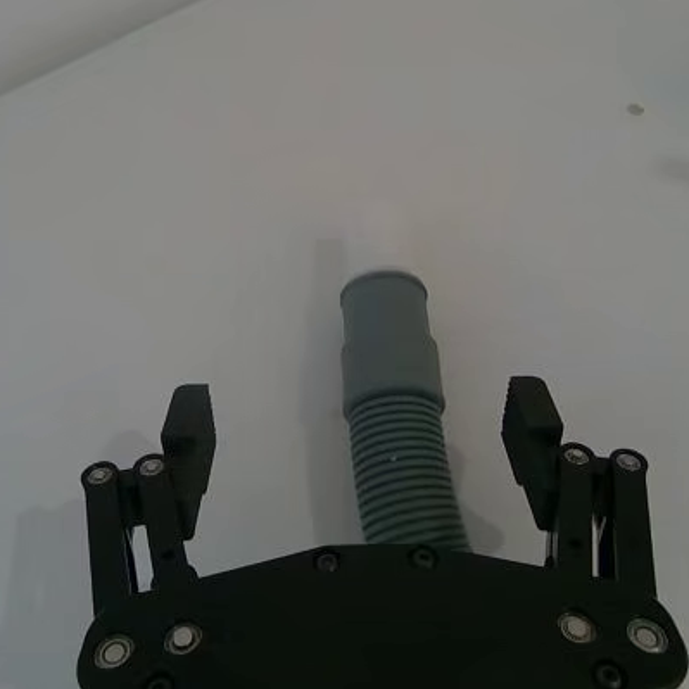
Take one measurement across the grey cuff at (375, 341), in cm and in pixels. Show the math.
Physical size ≈ 2.5 cm
Opposite edges: (341, 343), (433, 338)
Size in the image = √((433 - 341)² + (343 - 338)²) = 92 px
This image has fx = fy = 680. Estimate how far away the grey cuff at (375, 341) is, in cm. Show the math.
Distance from the camera = focal length × physical size / size in the image = 680 × 2.5 / 92 = 18.5 cm
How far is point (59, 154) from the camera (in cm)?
27.4
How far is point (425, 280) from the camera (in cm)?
22.5
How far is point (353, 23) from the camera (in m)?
0.304
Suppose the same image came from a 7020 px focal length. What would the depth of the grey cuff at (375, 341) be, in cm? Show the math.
Distance from the camera = focal length × physical size / size in the image = 7020 × 2.5 / 92 = 190.8 cm
